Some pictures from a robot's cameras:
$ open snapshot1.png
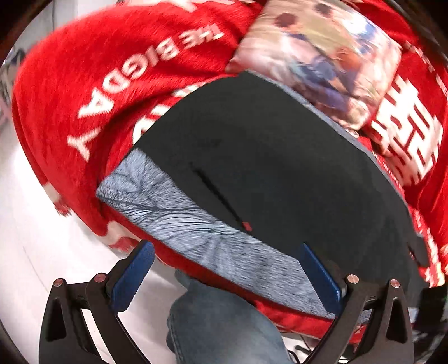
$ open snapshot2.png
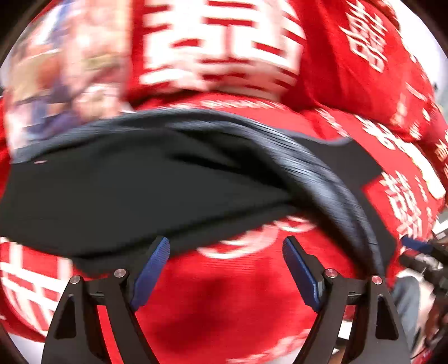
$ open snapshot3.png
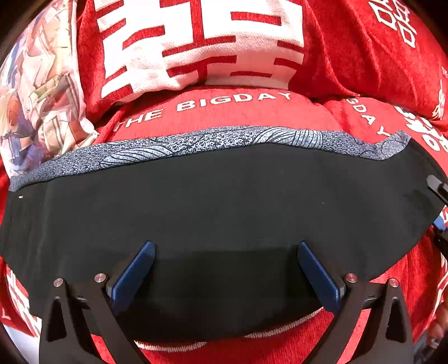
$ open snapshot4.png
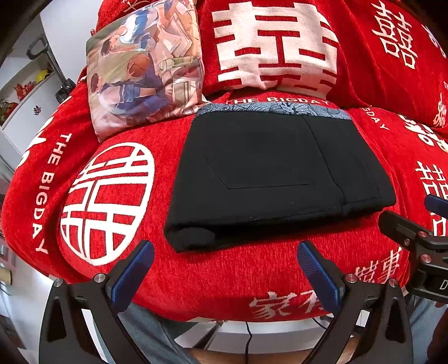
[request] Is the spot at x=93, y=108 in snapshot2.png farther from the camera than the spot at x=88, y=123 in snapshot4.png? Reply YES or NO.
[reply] NO
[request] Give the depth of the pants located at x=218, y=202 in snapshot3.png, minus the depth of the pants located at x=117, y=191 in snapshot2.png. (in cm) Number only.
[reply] -4.0
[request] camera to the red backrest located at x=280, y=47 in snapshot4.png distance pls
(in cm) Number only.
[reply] 32.3
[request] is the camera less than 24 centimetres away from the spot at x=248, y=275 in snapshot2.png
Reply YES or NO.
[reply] YES
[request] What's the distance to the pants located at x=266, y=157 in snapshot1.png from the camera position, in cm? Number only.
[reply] 18.3
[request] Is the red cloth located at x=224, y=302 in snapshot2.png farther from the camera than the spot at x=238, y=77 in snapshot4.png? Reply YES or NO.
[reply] NO
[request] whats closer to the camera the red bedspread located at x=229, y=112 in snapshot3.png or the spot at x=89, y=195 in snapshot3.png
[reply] spot at x=89, y=195 in snapshot3.png
